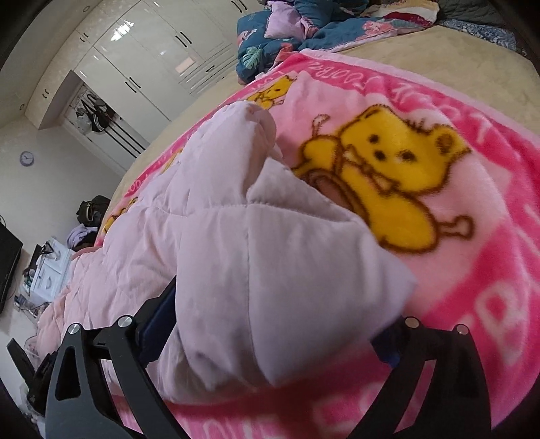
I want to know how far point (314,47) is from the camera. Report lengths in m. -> ~0.501 m
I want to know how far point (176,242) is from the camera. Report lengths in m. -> ~0.124 m
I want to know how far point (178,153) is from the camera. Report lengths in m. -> ~0.570 m
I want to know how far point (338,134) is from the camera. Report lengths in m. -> ~0.211 m
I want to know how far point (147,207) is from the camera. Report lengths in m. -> ~0.163 m
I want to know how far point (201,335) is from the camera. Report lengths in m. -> ~0.067 m
